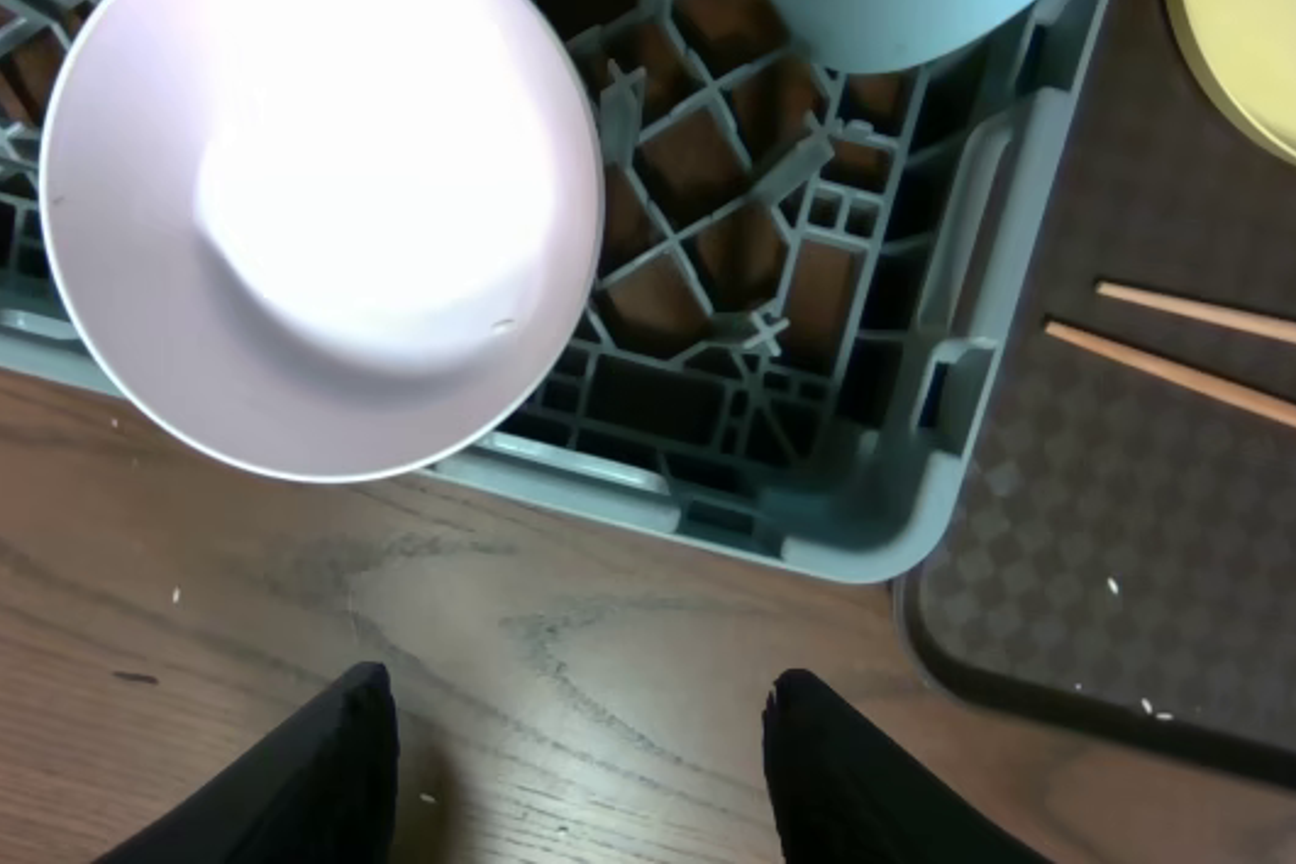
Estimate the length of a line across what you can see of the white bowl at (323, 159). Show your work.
True size ~ 11.7 cm
Opposite edges: (45, 234), (599, 234)
Size in pixels = 599 - 45 = 554 px
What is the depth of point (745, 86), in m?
0.280
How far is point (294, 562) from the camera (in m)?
0.318
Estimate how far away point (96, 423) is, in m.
0.314
